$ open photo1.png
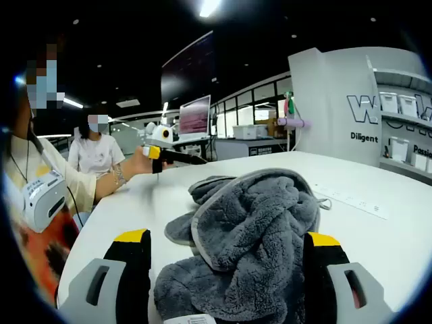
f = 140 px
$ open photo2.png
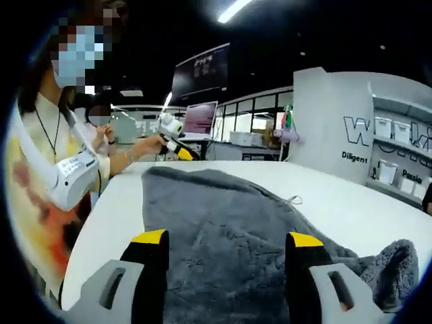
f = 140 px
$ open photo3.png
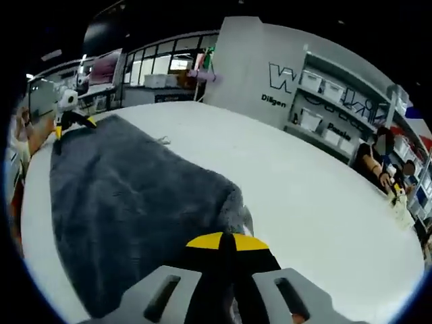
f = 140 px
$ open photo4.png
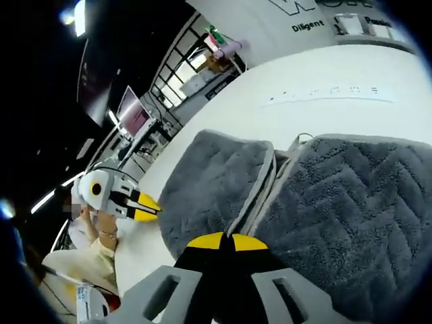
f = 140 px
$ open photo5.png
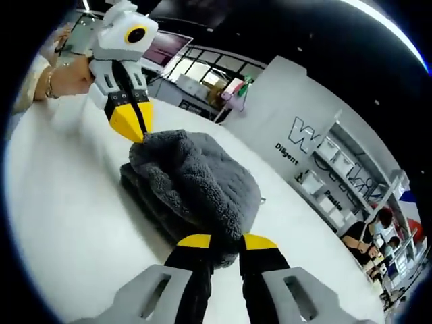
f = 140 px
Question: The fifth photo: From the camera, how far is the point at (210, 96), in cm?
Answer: 262.6 centimetres

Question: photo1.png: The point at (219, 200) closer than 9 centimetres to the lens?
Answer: no

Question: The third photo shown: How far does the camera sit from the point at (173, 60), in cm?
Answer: 329.0 centimetres

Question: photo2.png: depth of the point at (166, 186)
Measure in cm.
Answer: 37.9 centimetres

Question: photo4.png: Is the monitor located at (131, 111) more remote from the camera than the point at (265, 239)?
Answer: yes

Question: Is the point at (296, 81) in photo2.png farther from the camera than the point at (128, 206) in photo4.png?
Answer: yes

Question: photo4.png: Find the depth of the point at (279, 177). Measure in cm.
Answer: 11.6 centimetres

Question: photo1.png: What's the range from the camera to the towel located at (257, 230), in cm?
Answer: 13.3 centimetres

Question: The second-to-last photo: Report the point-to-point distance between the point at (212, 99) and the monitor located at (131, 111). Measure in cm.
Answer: 46.9 centimetres

